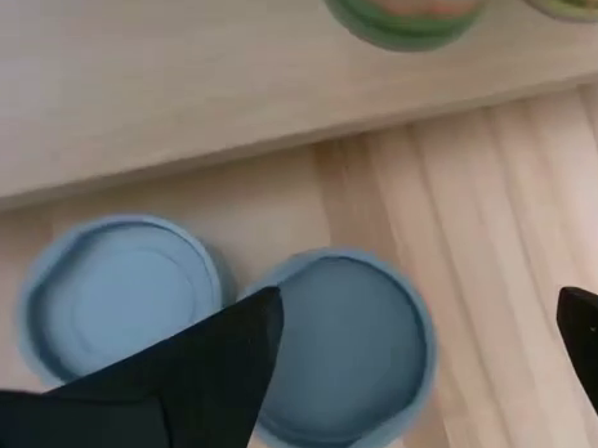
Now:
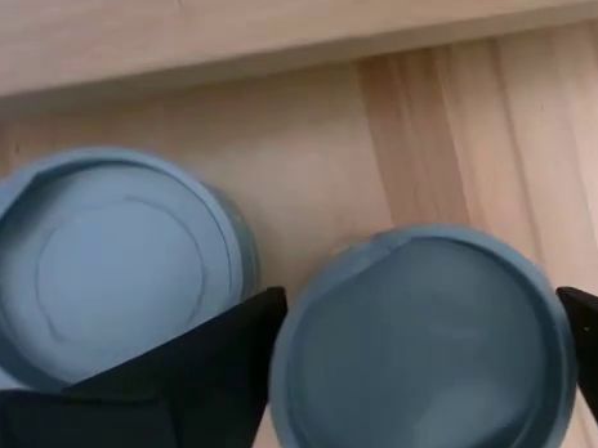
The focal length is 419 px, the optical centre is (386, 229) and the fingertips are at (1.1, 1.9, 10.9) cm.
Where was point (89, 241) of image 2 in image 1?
[112, 279]
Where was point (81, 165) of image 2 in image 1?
[109, 226]
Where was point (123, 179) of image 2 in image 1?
[137, 235]
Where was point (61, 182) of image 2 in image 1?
[95, 238]
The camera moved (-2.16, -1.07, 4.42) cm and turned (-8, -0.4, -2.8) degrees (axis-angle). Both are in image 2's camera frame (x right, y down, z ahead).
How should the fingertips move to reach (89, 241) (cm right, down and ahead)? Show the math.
Match in image 1: (112, 279)
Lens distortion: small
With the camera's turn undone = (112, 279) rotated by (8, 0.4, 2.8) degrees = (117, 207)
Disparity in y = 207 - 241 = -34 px
Pixels from centre = 207 - 229 = -22 px
Depth = (focal length * move down - pixels from centre * move ahead) / disparity = (419 * (-1.07) - (-22) * 4.42) / (-34) = (-448.33 - (-97.24)) / (-34) = -351.09 / (-34) = 10.3 cm
Right of the camera = (x - centre x) * depth / focal length = (89 - 386) * 10.3 / 419 = -7.3 cm
Down from the camera = (y - centre y) * depth / focal length = (241 - 229) * 10.3 / 419 = 0.3 cm
From the fingertips = (right, down, depth) - fingertips = (-7.3, 0.3, 10.3) - (1.1, 1.9, 10.9) = (-8.4, -1.6, -0.6) cm
Is that point where the fingertips would close? no
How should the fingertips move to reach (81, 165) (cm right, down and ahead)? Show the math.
Match in image 1: (109, 226)
Lens distortion: small
With the camera's turn undone = (109, 226) rotated by (8, 0.4, 2.8) degrees = (112, 154)
Disparity in x = 112 - 81 = 31 px
Pixels from centre = 112 - 386 = -274 px
Depth = (focal length * move right - pixels from centre * move ahead) / disparity = (419 * (-2.16) - (-274) * 4.42) / 31 = (-905.04 - (-1211.08)) / 31 = 306.04 / 31 = 9.9 cm
Right of the camera = (x - centre x) * depth / focal length = (81 - 386) * 9.9 / 419 = -7.2 cm
Down from the camera = (y - centre y) * depth / focal length = (165 - 229) * 9.9 / 419 = -1.5 cm
From the fingertips = (right, down, depth) - fingertips = (-7.2, -1.5, 9.9) - (1.1, 1.9, 10.9) = (-8.3, -3.4, -1.0) cm
Is that point where the fingertips would close? no
